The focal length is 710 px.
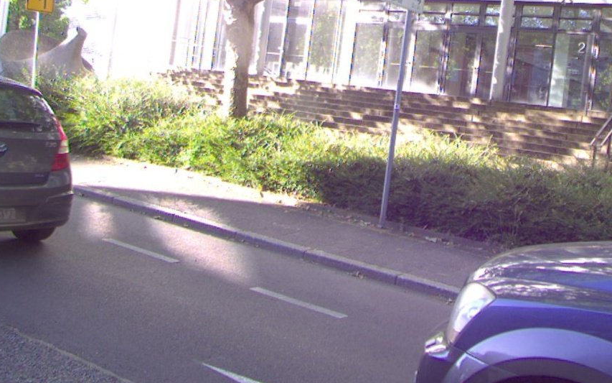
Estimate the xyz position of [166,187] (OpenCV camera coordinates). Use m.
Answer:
(-2.00, -0.07, 10.66)

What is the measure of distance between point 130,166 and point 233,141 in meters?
2.23

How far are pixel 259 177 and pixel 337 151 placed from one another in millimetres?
1237

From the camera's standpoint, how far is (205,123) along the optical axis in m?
12.3

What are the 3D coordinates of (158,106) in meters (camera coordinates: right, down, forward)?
(-2.71, -1.53, 13.47)

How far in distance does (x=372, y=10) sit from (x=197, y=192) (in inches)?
658

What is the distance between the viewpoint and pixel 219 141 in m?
11.4

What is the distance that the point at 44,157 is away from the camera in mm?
6048

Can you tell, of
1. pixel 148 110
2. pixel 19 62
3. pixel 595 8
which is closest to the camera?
pixel 148 110

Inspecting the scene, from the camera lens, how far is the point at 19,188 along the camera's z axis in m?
5.89

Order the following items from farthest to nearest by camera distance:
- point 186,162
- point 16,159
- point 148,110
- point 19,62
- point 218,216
point 19,62
point 148,110
point 186,162
point 218,216
point 16,159

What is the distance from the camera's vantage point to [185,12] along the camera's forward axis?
31.4m

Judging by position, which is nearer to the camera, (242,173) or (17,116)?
(17,116)

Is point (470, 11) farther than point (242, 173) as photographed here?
Yes

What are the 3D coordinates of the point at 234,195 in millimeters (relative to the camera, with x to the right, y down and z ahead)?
(-1028, 38, 10720)

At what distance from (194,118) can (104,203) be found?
166 inches

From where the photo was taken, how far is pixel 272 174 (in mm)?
10740

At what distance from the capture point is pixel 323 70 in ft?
97.5

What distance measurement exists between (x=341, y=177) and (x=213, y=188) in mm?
2187

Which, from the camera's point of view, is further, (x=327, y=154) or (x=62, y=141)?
(x=327, y=154)

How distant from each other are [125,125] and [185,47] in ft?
64.9

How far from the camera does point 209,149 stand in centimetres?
1154

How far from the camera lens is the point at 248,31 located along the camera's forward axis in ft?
38.8
